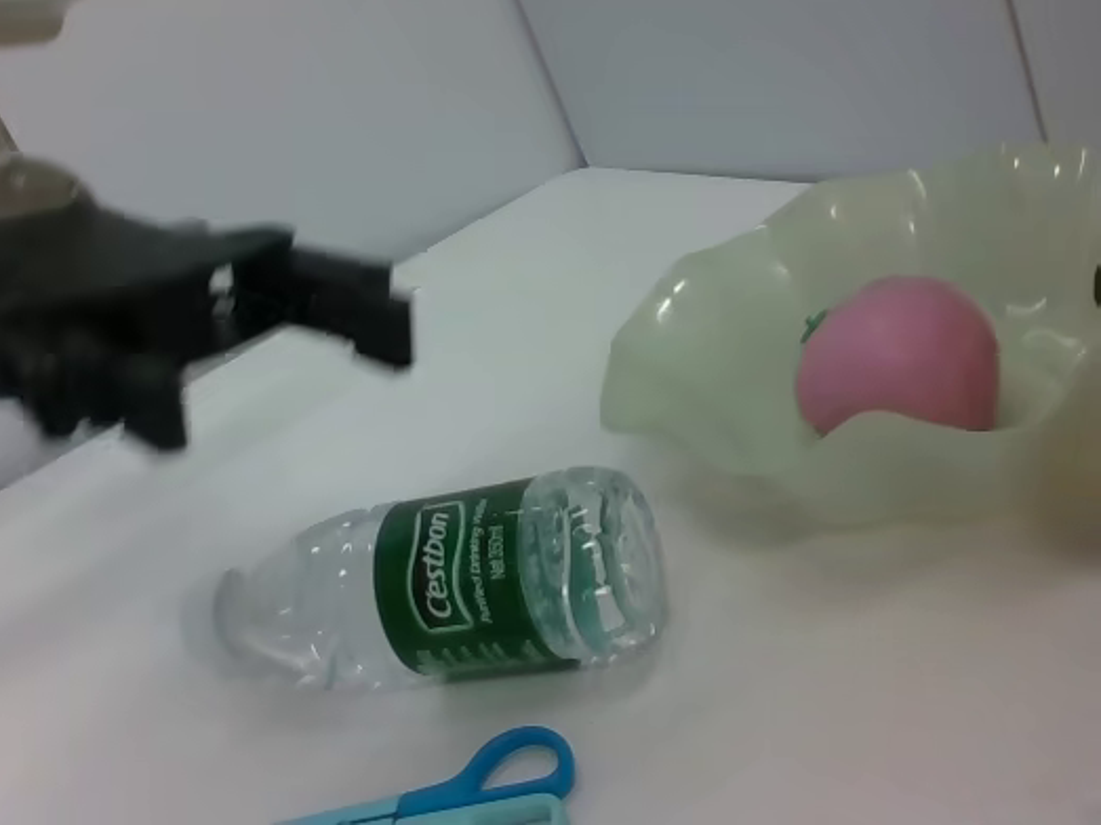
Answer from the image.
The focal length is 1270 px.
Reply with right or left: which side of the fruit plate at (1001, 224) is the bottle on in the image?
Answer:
left
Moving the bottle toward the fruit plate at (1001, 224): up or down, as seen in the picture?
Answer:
up
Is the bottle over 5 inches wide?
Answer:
no
